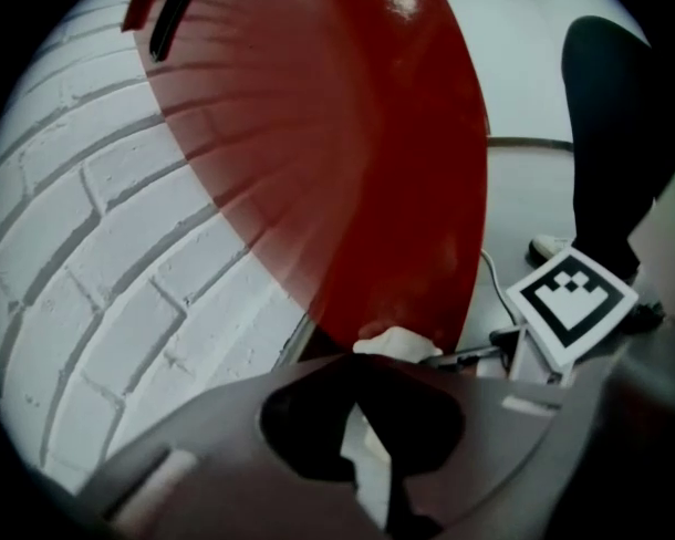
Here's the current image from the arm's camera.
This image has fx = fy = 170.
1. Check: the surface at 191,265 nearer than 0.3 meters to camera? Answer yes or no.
Yes.
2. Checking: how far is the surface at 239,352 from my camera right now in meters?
Approximately 0.183 meters.
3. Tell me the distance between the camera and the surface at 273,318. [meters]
Approximately 0.229 meters.
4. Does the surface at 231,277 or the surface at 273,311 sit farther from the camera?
The surface at 273,311.
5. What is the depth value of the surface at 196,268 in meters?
Approximately 0.152 meters.
